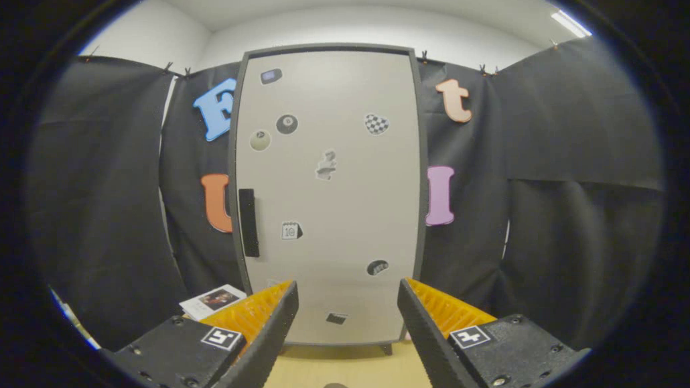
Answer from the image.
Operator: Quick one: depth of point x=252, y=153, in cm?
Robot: 38.6 cm
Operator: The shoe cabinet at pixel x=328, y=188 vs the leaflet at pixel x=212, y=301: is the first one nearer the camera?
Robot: Yes
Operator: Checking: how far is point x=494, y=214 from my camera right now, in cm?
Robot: 93.4 cm
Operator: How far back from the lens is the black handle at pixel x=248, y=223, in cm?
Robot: 39.2 cm
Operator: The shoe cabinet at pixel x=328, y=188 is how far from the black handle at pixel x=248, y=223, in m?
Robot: 0.177 m
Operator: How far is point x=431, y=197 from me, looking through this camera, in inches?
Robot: 38.0 in
